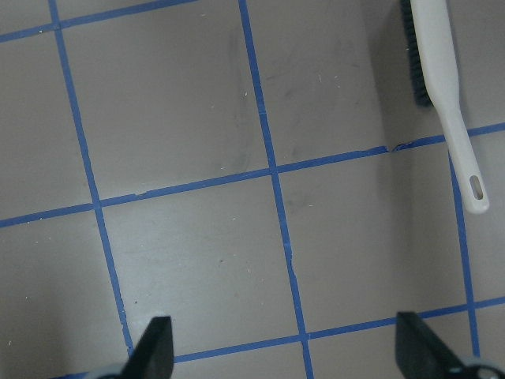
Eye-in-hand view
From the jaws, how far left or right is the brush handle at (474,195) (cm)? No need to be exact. Right 23 centimetres.
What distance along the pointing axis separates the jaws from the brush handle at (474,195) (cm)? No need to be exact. Around 25 centimetres.
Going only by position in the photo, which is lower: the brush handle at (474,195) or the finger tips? The finger tips.
